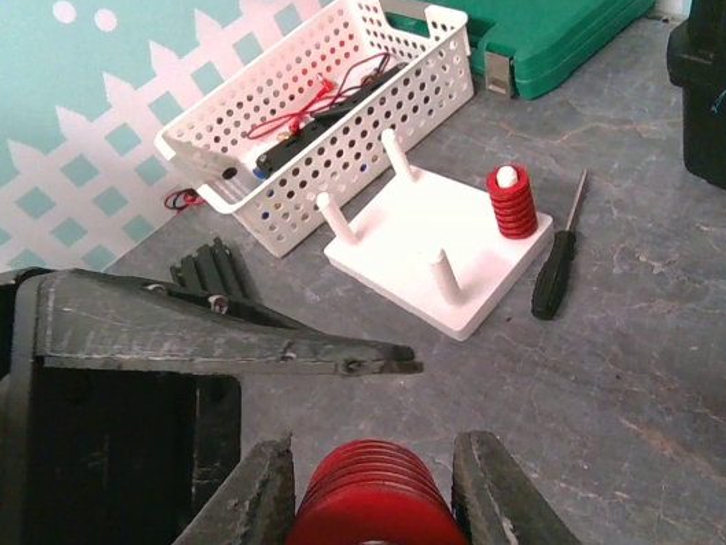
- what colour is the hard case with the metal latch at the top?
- Green
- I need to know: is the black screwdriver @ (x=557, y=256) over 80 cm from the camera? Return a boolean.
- false
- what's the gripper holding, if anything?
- A stack of red rings
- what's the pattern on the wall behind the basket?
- It has a white lattice and picket fence design on a pale blue-green background.
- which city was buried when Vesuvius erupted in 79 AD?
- Pompeii was buried by the eruption, along with nearby Herculaneum.
